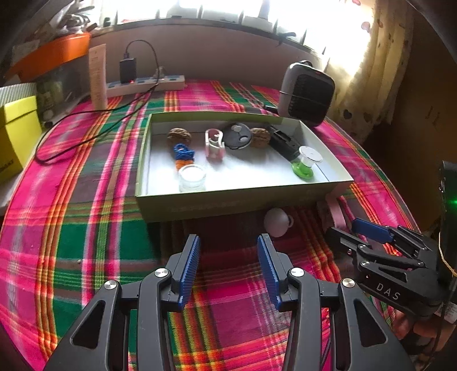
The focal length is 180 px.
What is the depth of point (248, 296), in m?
0.119
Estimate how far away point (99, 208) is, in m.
0.141
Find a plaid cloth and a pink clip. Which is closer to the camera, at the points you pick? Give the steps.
Plaid cloth: pixel (226, 326), depth: about 10.1 cm
Pink clip: pixel (214, 147), depth: about 20.6 cm
Depths: 10.1 < 20.6
Answer: plaid cloth
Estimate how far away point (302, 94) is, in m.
0.291
